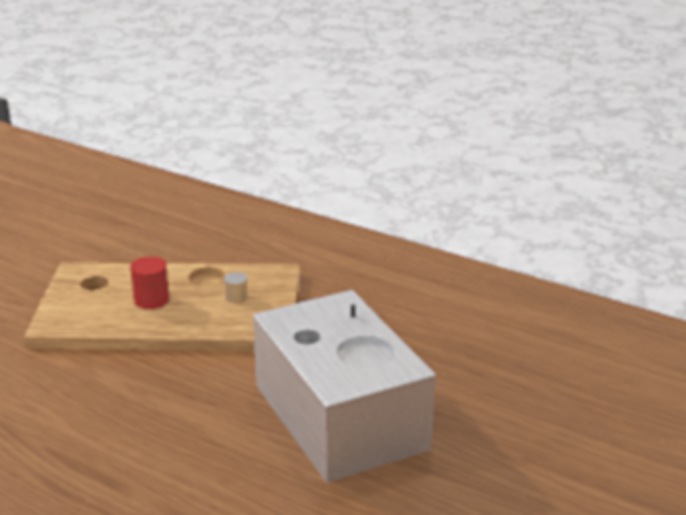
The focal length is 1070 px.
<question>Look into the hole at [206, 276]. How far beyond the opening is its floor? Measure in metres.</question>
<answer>0.007</answer>
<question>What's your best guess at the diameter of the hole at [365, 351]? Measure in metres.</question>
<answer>0.036</answer>
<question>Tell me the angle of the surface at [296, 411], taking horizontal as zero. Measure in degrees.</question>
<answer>90</answer>
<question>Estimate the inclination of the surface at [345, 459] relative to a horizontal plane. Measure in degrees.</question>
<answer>90</answer>
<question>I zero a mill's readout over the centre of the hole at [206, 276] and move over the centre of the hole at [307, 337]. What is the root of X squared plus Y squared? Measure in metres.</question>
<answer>0.182</answer>
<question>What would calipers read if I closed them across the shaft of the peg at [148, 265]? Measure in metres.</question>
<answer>0.028</answer>
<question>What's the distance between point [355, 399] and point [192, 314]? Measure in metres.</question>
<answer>0.210</answer>
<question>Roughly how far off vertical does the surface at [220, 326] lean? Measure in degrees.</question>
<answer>90</answer>
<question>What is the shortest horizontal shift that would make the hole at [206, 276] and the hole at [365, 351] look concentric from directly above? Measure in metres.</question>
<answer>0.215</answer>
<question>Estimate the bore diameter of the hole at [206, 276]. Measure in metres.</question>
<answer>0.030</answer>
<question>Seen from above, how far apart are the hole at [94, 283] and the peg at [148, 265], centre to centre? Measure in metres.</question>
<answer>0.056</answer>
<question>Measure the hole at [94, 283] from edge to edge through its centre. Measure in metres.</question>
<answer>0.023</answer>
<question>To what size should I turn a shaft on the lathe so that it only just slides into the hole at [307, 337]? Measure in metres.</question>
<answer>0.018</answer>
